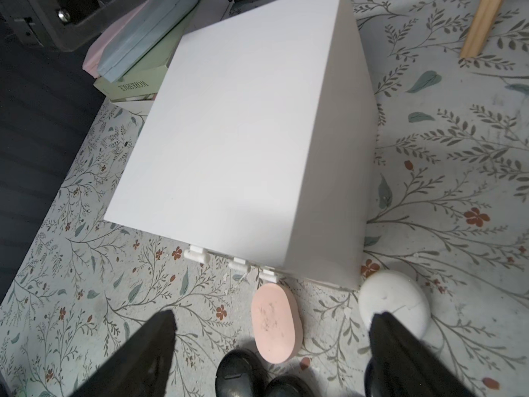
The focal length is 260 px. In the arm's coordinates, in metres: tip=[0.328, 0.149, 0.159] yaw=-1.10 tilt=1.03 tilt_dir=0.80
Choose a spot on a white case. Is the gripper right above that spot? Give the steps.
White case: at (391, 296)
Where the gripper would land: (361, 324)
Offset right in the picture ≈ 0.028 m
Offset up in the picture ≈ 0.018 m
Picture right, in the arm's axes = (cos(yaw), sin(yaw)) = (cos(-1.10), sin(-1.10)) = (0.454, -0.891)
Picture up, in the arm's axes = (-sin(yaw), cos(yaw)) = (0.891, 0.454)
Move = offset right * picture right + offset up * picture up = 0.028 * (0.454, -0.891) + 0.018 * (0.891, 0.454) = (0.029, -0.017) m
Goal = tip + move = (0.328, 0.149) + (0.029, -0.017) = (0.357, 0.132) m
Distance to move = sqrt(0.029^2 + (-0.017)^2) = 0.034 m
Lined up (within 0.02 m)? 0.034 >= 0.02, so no
